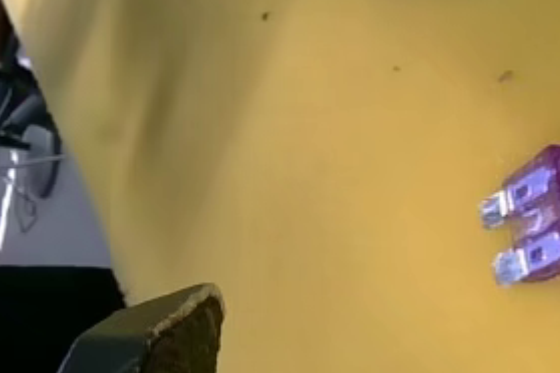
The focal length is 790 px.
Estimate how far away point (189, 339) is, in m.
0.090
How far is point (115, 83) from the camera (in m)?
0.300
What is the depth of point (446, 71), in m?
0.151
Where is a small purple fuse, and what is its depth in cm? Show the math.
Position in the image: (538, 197)
Edge pixels: (522, 166), (548, 277)
Size in pixels = √((548 - 522)² + (277 - 166)²) = 114 px
Actual size ≈ 1.8 cm
Depth = focal length · actual size / size in pixels = 790 · 1.8 / 114 = 12.5 cm
